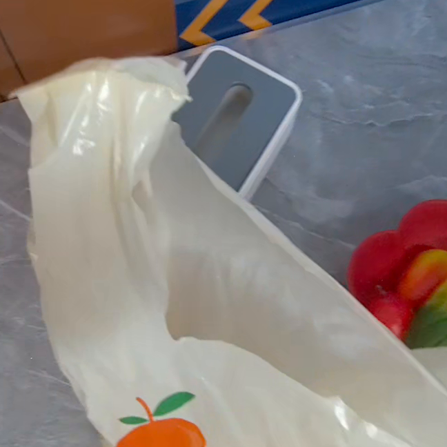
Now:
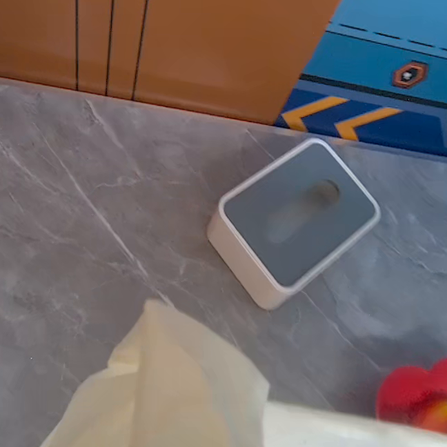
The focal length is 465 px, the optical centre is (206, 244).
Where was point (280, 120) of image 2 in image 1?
[182, 42]
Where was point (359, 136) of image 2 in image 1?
[270, 19]
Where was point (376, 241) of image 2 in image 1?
[316, 120]
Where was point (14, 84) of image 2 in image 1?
out of view
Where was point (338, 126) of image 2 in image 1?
[243, 20]
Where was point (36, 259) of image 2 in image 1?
out of view
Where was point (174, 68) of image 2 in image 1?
[48, 44]
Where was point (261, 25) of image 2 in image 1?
out of view
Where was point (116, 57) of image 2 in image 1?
out of view
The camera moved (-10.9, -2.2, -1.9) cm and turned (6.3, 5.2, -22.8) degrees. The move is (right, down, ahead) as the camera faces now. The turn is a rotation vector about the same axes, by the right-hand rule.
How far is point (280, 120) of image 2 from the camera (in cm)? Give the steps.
Same point in image 1: (182, 42)
Lens distortion: small, but non-square pixels can throw off triangulation
Depth ≈ 66.9 cm
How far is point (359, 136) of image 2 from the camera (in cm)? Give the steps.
Same point in image 1: (270, 19)
Lens distortion: small, but non-square pixels can throw off triangulation
Depth ≈ 69.8 cm
